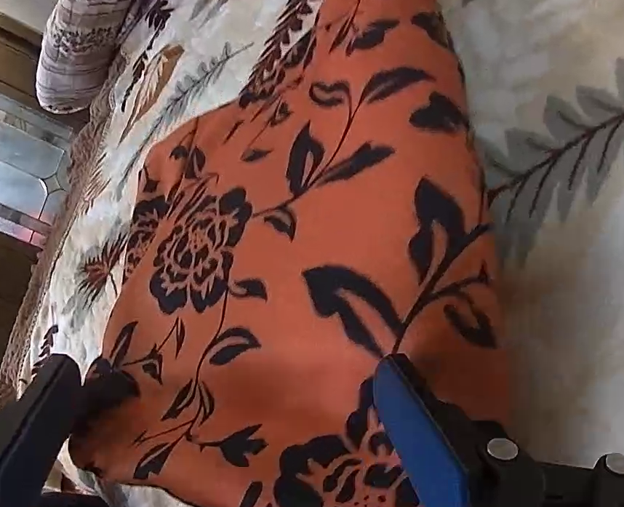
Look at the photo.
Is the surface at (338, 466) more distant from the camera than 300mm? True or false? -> False.
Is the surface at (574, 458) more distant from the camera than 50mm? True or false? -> True.
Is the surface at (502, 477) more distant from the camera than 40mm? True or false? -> True.
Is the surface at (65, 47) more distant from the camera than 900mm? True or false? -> False.
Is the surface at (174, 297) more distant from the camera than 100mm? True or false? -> True.
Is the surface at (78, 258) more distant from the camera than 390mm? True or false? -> True.
